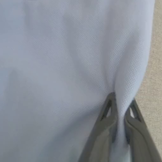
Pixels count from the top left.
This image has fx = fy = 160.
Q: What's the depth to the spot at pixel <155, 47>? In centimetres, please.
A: Around 23.7 centimetres.
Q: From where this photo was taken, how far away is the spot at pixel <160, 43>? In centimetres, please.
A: I'd estimate 24.3 centimetres.
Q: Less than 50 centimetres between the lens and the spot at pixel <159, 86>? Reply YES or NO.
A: YES
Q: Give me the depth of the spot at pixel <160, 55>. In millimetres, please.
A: It's 240 millimetres away.
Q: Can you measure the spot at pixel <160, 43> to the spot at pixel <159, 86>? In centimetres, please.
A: It's about 7.4 centimetres.
